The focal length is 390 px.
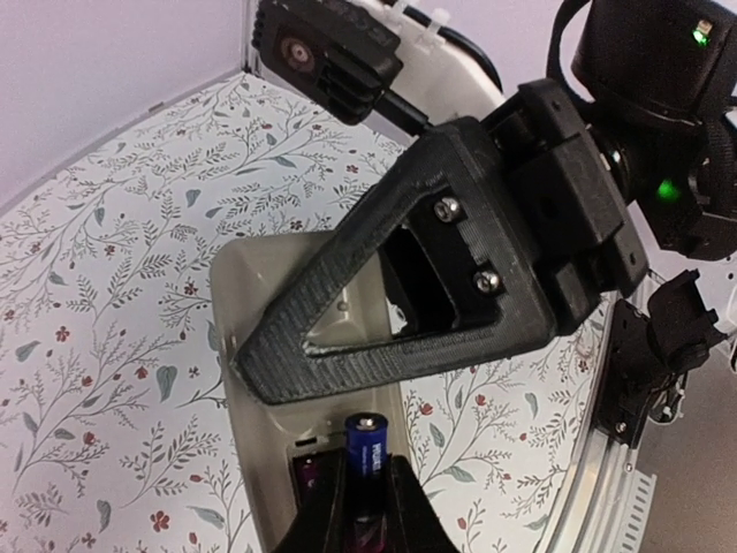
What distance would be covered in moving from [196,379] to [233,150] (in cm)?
31.8

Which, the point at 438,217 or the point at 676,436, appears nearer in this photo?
the point at 438,217

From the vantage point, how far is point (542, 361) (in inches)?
15.23

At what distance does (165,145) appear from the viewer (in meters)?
0.478

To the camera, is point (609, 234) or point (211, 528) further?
point (211, 528)

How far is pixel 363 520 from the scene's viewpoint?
0.085 metres

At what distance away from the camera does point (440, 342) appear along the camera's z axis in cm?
9.4

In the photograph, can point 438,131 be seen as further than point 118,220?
No

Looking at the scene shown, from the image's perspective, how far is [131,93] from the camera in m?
0.497

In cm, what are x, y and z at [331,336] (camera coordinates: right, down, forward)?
(-0.9, 1.7, 9.8)

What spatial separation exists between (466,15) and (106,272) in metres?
0.542

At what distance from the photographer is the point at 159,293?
352 mm

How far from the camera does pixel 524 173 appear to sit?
9.4cm

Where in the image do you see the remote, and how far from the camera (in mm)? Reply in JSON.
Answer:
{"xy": [249, 288], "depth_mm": 96}

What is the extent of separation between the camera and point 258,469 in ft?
0.297

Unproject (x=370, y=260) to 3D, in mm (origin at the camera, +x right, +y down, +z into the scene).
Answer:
(1, -3, 108)

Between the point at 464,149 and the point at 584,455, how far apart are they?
0.374m

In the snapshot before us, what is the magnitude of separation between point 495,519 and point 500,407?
0.108 m
